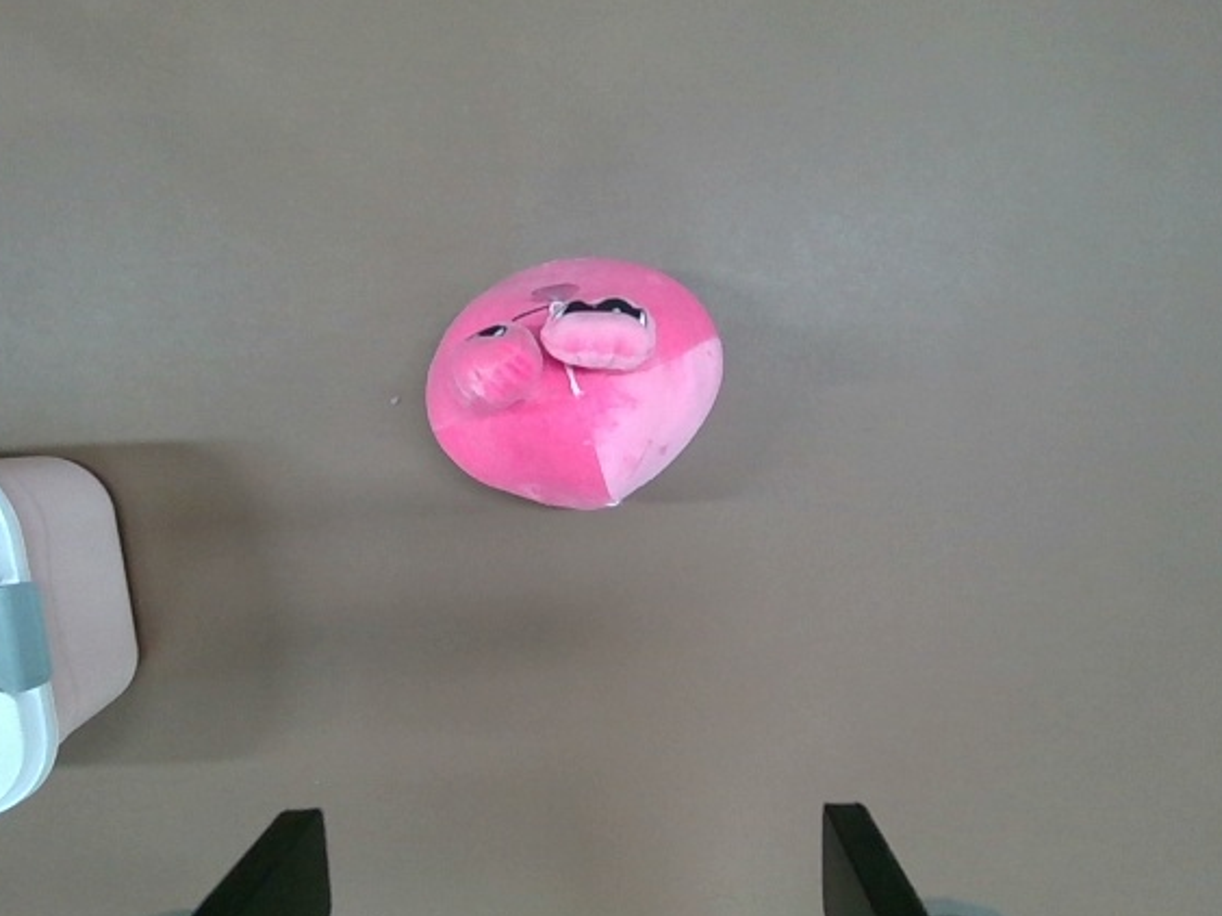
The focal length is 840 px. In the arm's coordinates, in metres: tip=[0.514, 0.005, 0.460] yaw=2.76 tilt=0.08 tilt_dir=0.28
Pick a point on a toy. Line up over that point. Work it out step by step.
Toy: pixel (578, 383)
Spot straight below the gripper: (653, 492)
Gap right in the image ~ -0.035 m
Gap up in the image ~ 0.081 m
Image right, in the arm's axes = (cos(yaw), sin(yaw)) = (cos(2.76), sin(2.76)) = (-0.928, 0.372)
Image up, in the arm's axes = (-sin(yaw), cos(yaw)) = (-0.372, -0.928)
Move = gap right * image right + gap up * image up = -0.035 * (-0.928, 0.372) + 0.081 * (-0.372, -0.928) = (0.002, -0.088) m
Goal = tip + move = (0.514, 0.005) + (0.002, -0.088) = (0.516, -0.083) m
Distance to move = sqrt(0.002**2 + (-0.088)**2) = 0.088 m
Lined up before the move (within 0.02 m)? 0.088 >= 0.02, so no
